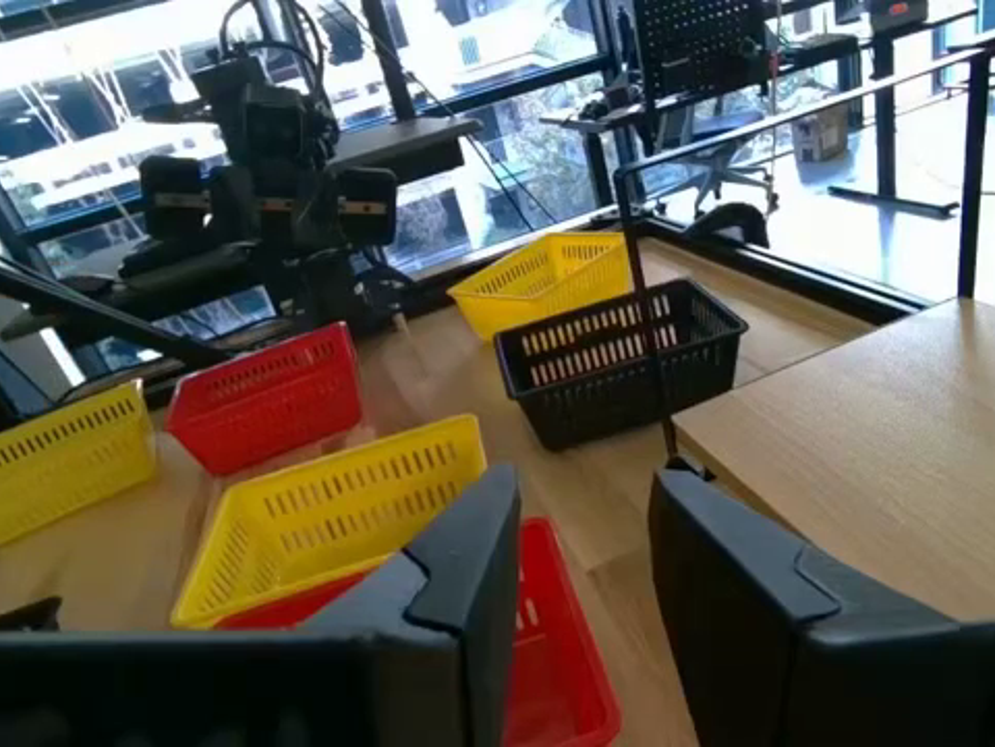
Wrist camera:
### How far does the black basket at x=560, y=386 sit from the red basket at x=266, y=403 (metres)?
Around 0.247 m.

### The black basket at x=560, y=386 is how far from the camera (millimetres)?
Around 419 mm.

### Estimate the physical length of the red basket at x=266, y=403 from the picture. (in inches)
Around 5.6 in.

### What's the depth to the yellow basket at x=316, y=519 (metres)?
Around 0.405 m.

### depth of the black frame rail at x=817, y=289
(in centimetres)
Around 55.5 cm.

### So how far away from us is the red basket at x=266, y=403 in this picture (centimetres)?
Around 52.4 cm.

